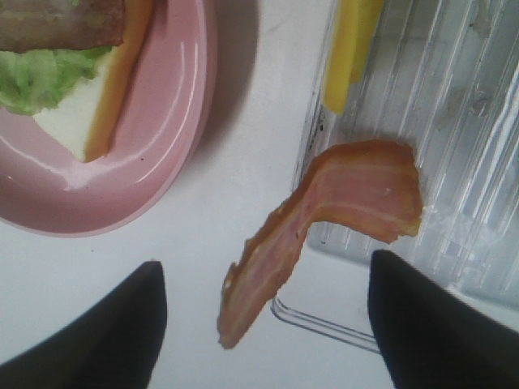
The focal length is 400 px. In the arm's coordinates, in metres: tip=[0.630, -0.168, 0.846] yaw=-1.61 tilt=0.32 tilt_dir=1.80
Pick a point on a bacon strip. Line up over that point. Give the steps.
Bacon strip: pixel (359, 185)
Going straight down, the gripper lands at: (273, 253)
Gap right in the picture ≈ 0.023 m
Gap up in the picture ≈ -0.005 m, ignoring height (the point only appears above the landing spot because of the viewpoint)
Picture right, in the arm's axes = (cos(yaw), sin(yaw)) = (cos(-1.61), sin(-1.61)) = (-0.039, -0.999)
Picture up, in the arm's axes = (-sin(yaw), cos(yaw)) = (0.999, -0.039)
Move = gap right · picture right + gap up · picture up = 0.023 · (-0.039, -0.999) + (-0.005) · (0.999, -0.039) = (-0.006, -0.023) m
Goal = tip + move = (0.630, -0.168) + (-0.006, -0.023) = (0.624, -0.191) m
Length of the move = √((-0.006)² + (-0.023)²) = 0.024 m
Lined up already (within 0.02 m)? 0.024 ≥ 0.02, so no
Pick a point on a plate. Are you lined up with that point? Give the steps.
Plate: pixel (53, 194)
Going straight down, the gripper lands at: (273, 253)
Gap right in the picture ≈ -0.154 m
Gap up in the picture ≈ -0.036 m, ignoring height (the point only appears above the landing spot because of the viewpoint)
Picture right, in the arm's axes = (cos(yaw), sin(yaw)) = (cos(-1.61), sin(-1.61)) = (-0.039, -0.999)
Picture up, in the arm's axes = (-sin(yaw), cos(yaw)) = (0.999, -0.039)
Move = gap right · picture right + gap up · picture up = -0.154 · (-0.039, -0.999) + (-0.036) · (0.999, -0.039) = (-0.030, 0.155) m
Goal = tip + move = (0.630, -0.168) + (-0.030, 0.155) = (0.600, -0.013) m
Length of the move = √((-0.030)² + 0.155²) = 0.158 m
Lined up (within 0.02 m)? 0.158 ≥ 0.02, so no
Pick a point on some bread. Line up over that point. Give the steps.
Bread: pixel (82, 123)
Going straight down, the gripper lands at: (273, 253)
Gap right in the picture ≈ -0.118 m
Gap up in the picture ≈ 0.014 m
Picture right, in the arm's axes = (cos(yaw), sin(yaw)) = (cos(-1.61), sin(-1.61)) = (-0.039, -0.999)
Picture up, in the arm's axes = (-sin(yaw), cos(yaw)) = (0.999, -0.039)
Move = gap right · picture right + gap up · picture up = -0.118 · (-0.039, -0.999) + 0.014 · (0.999, -0.039) = (0.019, 0.117) m
Goal = tip + move = (0.630, -0.168) + (0.019, 0.117) = (0.649, -0.051) m
Length of the move = √(0.019² + 0.117²) = 0.119 m
Lined up already (within 0.02 m)? 0.119 ≥ 0.02, so no
